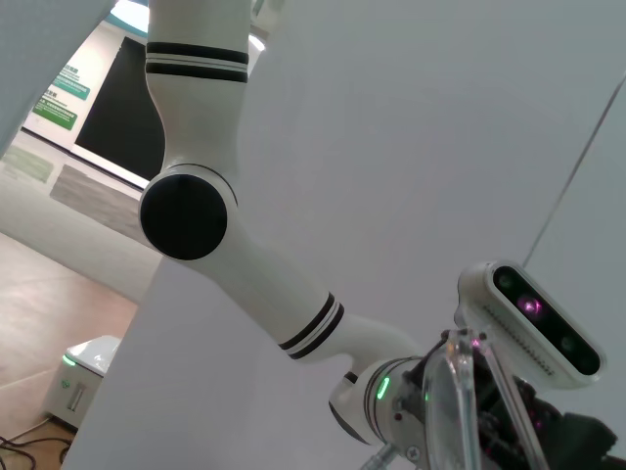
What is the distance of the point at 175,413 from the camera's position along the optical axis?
28.38 inches

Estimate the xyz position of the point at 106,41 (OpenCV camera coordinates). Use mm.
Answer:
(-1371, -1251, 3840)

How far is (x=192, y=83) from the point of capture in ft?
1.287

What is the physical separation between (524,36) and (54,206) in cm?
307.3

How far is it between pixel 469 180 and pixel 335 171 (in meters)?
0.158

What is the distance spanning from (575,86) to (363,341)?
0.435 metres

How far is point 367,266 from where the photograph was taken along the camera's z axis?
2.327 ft

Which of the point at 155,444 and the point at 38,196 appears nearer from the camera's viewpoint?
the point at 155,444

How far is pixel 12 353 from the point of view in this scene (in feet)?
5.941

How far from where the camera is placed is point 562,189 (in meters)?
0.695

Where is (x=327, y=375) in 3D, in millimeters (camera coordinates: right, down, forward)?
(9, 166, 708)

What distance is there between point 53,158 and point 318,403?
374.2 cm

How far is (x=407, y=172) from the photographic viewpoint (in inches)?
27.87

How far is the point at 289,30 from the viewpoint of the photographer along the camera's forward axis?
723 mm

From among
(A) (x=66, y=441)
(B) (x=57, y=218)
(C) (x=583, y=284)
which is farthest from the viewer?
(B) (x=57, y=218)

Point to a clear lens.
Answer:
[452, 412]

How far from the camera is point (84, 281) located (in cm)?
259.7

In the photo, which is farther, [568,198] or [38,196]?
[38,196]
